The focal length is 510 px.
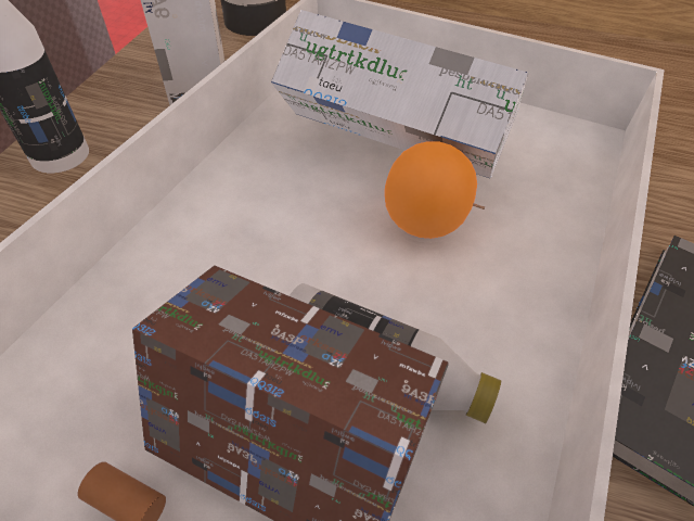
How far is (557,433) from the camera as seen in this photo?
13.65 inches

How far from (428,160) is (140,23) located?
2192 millimetres

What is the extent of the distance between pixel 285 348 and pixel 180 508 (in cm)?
13.6

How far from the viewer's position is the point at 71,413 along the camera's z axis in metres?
0.347

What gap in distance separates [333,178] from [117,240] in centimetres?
20.7

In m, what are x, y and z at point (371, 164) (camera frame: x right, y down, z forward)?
(0.025, -0.098, 0.523)

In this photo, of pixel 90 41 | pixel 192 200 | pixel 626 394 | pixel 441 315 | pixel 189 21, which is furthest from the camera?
pixel 90 41

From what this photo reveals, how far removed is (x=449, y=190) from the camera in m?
0.399

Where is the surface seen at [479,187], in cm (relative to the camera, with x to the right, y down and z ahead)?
(13.2, -7.2, 50.4)

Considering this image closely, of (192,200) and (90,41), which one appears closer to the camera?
(192,200)

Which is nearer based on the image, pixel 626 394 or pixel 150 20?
pixel 626 394

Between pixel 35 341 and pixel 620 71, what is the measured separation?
1.962 feet

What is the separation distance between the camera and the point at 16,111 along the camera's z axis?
452 mm

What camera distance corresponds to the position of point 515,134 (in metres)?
0.562

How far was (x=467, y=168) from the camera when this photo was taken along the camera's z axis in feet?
1.347

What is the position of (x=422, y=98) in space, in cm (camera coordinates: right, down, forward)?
(6.4, -13.7, 42.9)

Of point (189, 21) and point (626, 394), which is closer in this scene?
point (626, 394)

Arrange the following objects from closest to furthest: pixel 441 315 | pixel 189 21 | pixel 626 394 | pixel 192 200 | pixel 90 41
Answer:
pixel 626 394, pixel 441 315, pixel 192 200, pixel 189 21, pixel 90 41

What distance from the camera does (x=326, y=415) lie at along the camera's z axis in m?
0.232

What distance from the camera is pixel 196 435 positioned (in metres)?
0.280

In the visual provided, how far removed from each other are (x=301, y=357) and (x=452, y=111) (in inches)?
10.34

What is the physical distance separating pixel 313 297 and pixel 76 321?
0.192 m

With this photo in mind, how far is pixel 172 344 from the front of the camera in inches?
9.94
